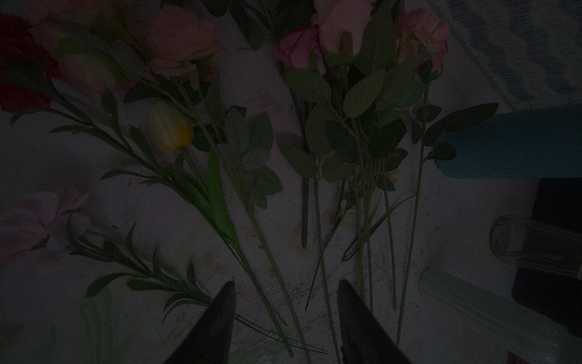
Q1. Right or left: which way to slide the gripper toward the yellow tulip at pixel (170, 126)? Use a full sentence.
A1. With respect to the fingers, the yellow tulip at pixel (170, 126) is located on the left.

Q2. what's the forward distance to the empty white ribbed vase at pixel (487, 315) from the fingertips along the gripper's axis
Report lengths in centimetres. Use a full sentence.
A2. The along-axis distance from the fingertips to the empty white ribbed vase at pixel (487, 315) works out to 10.9 cm.

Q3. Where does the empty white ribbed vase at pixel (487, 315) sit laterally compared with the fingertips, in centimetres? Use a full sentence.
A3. Measured sideways from the fingers, the position of the empty white ribbed vase at pixel (487, 315) is 28.0 cm to the right.

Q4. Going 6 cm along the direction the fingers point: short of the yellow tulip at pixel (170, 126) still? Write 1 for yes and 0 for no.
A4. 1

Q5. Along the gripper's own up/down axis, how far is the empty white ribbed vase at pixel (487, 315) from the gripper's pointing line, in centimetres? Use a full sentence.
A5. The tool-frame vertical offset from the gripper line to the empty white ribbed vase at pixel (487, 315) comes out to 20.0 cm down.

